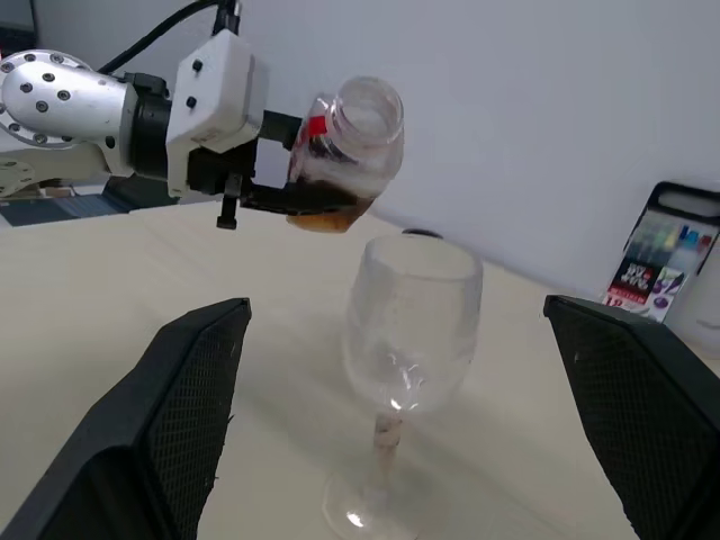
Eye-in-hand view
What's the camera depth reading for the amber drink?
roughly 292 mm

Which object lies further away from the lens, the spot at pixel 72,116 or the spot at pixel 196,263?
the spot at pixel 196,263

